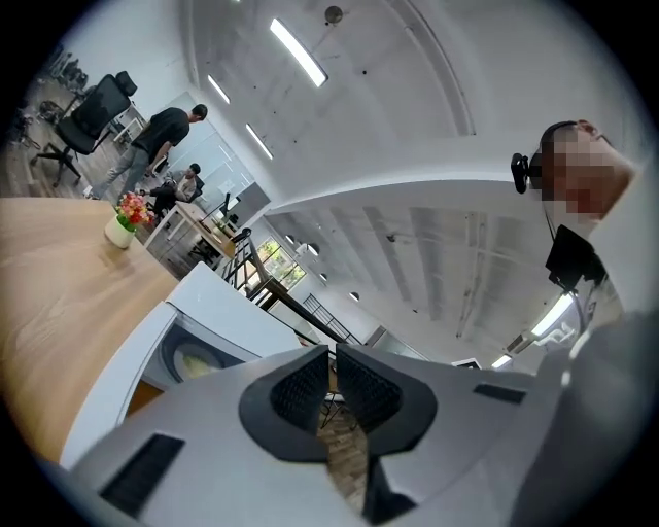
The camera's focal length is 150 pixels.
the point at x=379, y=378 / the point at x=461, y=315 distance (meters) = 4.988
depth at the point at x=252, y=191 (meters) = 4.397
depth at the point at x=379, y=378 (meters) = 0.065
